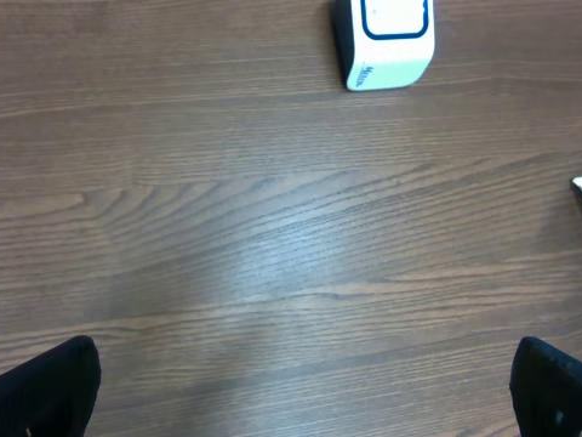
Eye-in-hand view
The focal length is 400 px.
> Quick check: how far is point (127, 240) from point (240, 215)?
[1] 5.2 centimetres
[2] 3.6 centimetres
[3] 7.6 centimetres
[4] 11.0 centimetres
[4] 11.0 centimetres
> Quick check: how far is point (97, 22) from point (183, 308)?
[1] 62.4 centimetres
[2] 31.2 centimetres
[2] 31.2 centimetres
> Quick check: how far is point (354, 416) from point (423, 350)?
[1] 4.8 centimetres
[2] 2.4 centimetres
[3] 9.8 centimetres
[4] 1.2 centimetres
[3] 9.8 centimetres
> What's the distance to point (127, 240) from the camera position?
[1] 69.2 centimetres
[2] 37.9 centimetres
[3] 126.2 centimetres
[2] 37.9 centimetres
